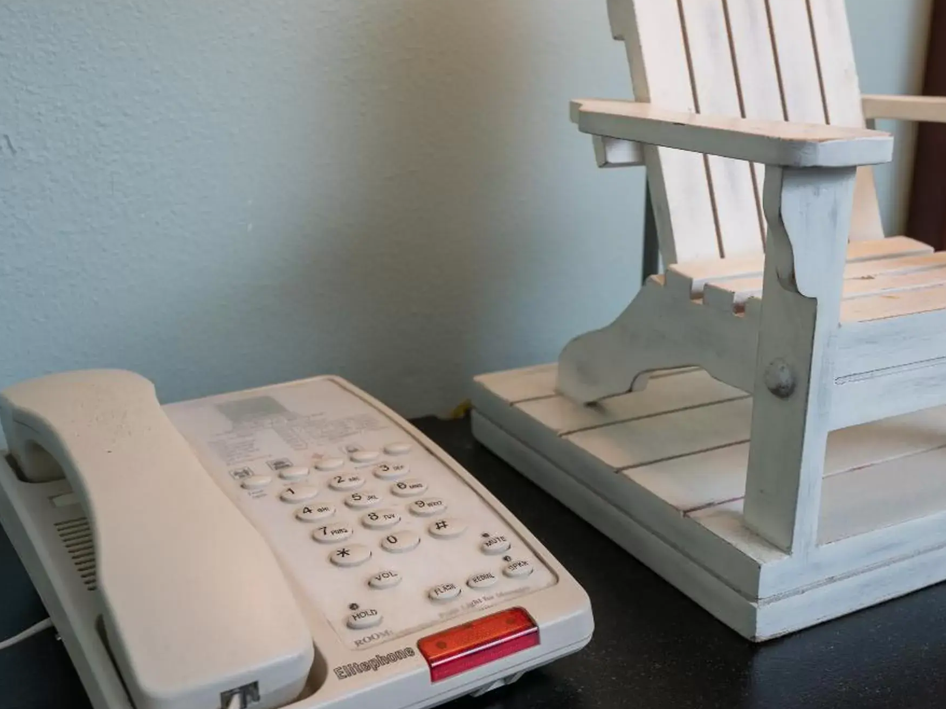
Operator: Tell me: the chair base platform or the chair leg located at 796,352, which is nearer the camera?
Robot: The chair leg.
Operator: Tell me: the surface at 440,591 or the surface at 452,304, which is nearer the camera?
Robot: The surface at 440,591.
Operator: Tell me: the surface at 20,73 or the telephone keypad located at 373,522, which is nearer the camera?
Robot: The telephone keypad located at 373,522.
